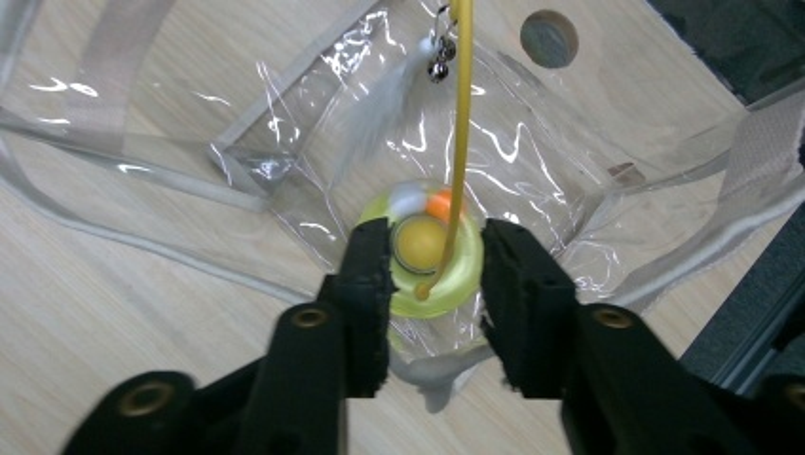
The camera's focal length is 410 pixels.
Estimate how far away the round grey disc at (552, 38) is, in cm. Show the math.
True size ≈ 4.8 cm
Endpoints: (521, 38), (578, 38)
Size in the image = 578 - 521 = 57 px
Depth = focal length * true size / size in the image = 410 * 4.8 / 57 = 34.5 cm
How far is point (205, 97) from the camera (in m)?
0.295
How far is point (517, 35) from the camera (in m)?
0.326
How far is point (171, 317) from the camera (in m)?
0.283
